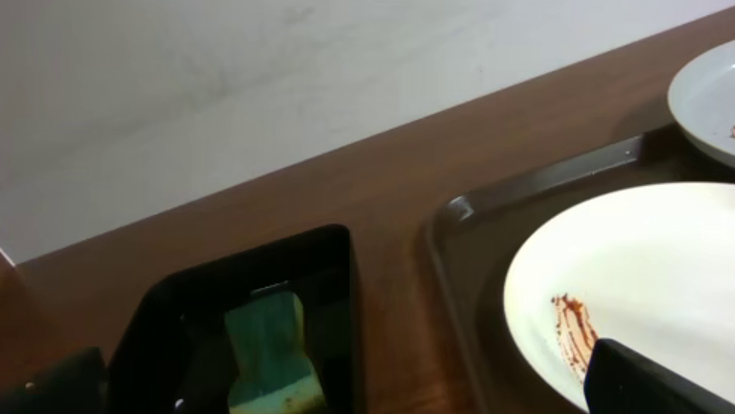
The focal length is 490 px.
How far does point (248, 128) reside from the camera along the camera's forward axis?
0.609 meters

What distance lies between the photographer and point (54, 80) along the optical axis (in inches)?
22.13

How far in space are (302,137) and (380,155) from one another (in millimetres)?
113

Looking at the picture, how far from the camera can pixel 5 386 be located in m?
0.444

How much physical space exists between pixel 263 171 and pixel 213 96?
0.115 metres

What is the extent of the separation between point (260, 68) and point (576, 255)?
1.350ft

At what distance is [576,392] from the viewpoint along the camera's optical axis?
249mm

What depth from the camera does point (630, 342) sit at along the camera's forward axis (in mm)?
270

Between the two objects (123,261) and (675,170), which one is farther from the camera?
(123,261)

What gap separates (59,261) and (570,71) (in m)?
0.702

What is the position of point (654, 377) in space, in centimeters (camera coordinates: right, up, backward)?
(4.6, -2.7, -7.9)

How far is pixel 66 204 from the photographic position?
64.8 centimetres

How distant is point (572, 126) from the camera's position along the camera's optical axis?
476 millimetres

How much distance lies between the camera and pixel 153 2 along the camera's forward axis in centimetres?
52.7

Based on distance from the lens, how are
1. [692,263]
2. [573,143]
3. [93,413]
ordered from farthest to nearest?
[573,143]
[692,263]
[93,413]

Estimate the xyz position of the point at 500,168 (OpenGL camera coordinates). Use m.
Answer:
(0.124, 0.036, -0.459)

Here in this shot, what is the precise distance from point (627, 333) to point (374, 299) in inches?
6.64

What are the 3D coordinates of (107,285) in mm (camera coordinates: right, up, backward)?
(-292, -88, -536)

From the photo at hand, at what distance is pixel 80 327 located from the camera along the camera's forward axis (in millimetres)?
483

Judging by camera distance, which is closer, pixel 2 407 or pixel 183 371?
pixel 2 407

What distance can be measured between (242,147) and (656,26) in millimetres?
524

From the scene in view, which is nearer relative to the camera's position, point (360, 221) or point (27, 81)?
point (360, 221)

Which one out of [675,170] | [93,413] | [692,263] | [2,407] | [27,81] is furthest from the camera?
[27,81]
